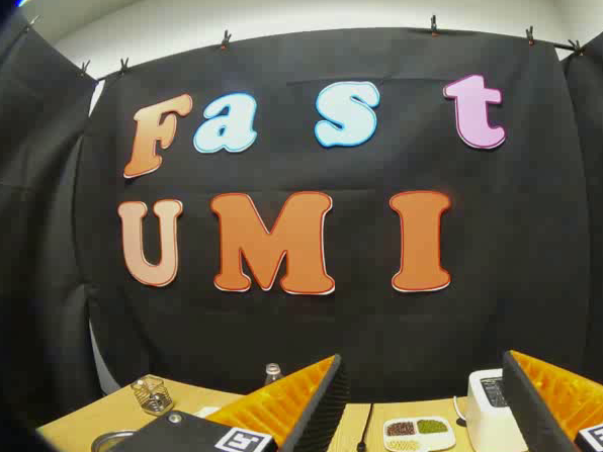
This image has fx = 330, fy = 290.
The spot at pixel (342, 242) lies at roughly 87.7 centimetres from the camera.
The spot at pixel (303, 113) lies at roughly 92.4 centimetres from the camera.
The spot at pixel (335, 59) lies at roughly 93.4 centimetres from the camera.
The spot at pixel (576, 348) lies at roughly 66.6 centimetres from the camera.
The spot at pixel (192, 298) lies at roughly 96.4 centimetres from the camera.
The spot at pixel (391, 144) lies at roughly 86.4 centimetres from the camera.
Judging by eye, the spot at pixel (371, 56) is 90.9 centimetres from the camera.
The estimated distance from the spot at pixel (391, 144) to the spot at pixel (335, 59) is 40.1 centimetres.
